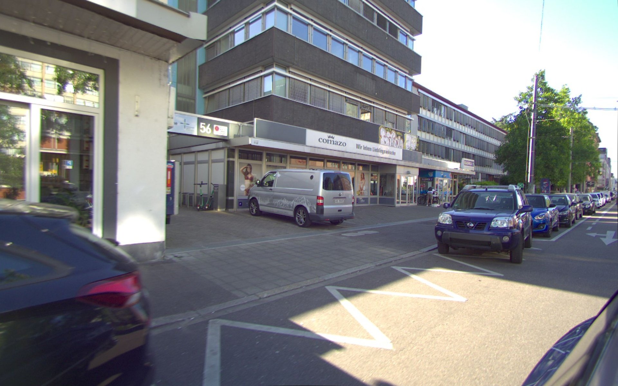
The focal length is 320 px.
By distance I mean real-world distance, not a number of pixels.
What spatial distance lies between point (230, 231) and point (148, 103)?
14.2ft

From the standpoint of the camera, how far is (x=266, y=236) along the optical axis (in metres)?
8.66

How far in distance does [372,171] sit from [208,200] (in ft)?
37.8

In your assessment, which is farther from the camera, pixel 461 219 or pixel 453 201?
pixel 453 201

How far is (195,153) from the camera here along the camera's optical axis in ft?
52.9

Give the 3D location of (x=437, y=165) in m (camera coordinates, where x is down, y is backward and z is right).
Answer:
(-1.84, -25.22, 10.48)

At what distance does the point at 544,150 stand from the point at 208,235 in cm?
3929

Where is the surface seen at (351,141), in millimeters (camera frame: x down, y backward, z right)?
(-2579, -17813, 2614)

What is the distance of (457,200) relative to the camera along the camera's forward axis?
837cm

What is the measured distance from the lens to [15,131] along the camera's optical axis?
8321mm

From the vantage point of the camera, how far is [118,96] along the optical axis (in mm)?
5351

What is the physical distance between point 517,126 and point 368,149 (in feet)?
90.6

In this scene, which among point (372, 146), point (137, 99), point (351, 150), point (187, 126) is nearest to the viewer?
point (137, 99)

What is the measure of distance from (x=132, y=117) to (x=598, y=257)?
10397mm

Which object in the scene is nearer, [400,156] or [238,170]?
[238,170]

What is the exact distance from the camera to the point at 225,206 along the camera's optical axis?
14.1 m

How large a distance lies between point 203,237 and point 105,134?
142 inches

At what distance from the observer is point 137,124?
5643 millimetres

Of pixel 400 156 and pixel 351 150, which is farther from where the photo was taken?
pixel 400 156

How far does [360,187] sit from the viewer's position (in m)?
20.8

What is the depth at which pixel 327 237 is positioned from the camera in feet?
29.9

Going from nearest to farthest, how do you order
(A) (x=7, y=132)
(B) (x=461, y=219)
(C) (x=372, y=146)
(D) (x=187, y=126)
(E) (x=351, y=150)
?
(B) (x=461, y=219), (A) (x=7, y=132), (D) (x=187, y=126), (E) (x=351, y=150), (C) (x=372, y=146)

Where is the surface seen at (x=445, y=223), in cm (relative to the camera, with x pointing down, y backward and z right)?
(74, -734, 324)
